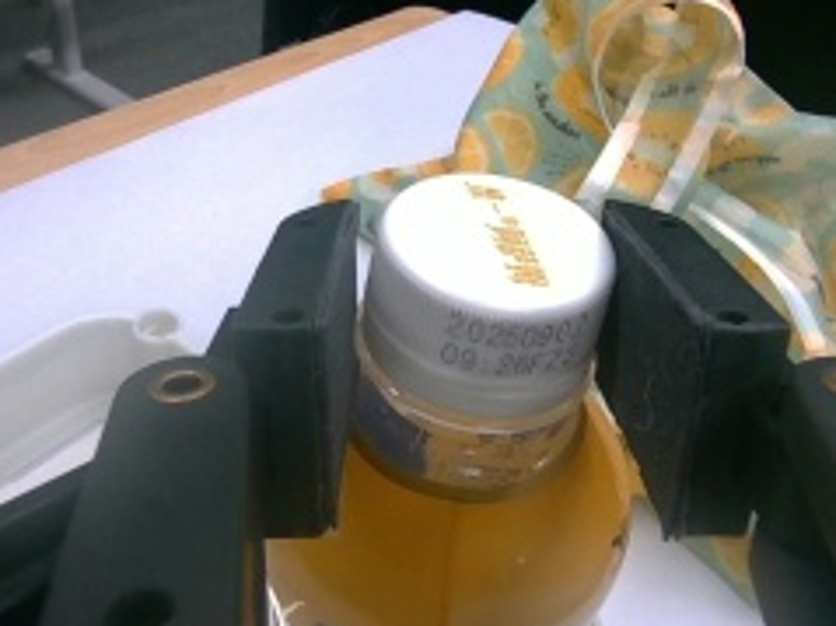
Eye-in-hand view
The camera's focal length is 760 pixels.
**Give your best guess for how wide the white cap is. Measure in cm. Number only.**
2.9

